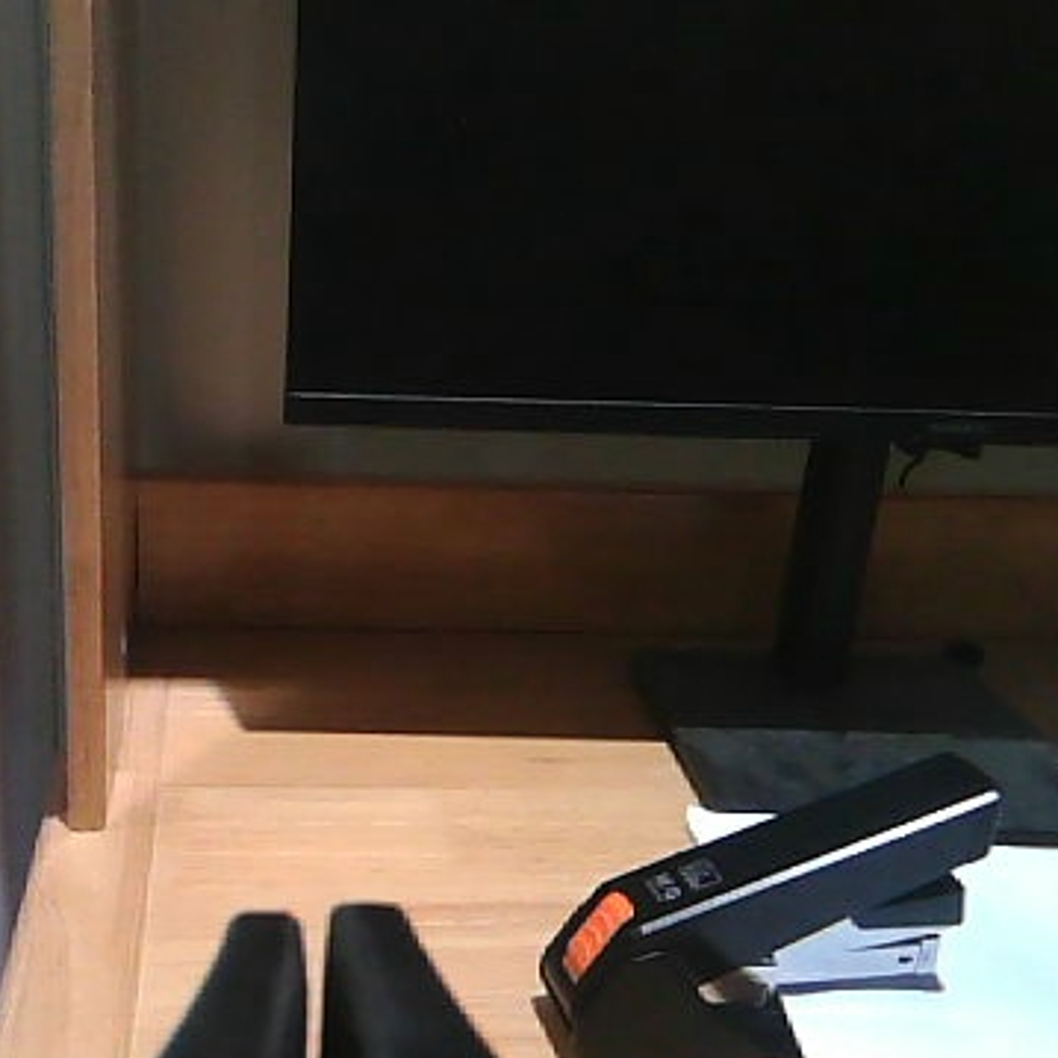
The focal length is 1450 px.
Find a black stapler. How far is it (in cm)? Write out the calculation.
Position in the image: (673, 965)
Opposite edges: (561, 1018), (949, 871)
Size in pixels = √((949 − 561)² + (1018 − 871)²) = 415 px
True size ≈ 12.9 cm
Distance from the camera = focal length × true size / size in pixels = 1450 × 12.9 / 415 = 45.1 cm
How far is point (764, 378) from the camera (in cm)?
56.8
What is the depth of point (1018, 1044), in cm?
46.1
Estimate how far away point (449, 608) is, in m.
0.781
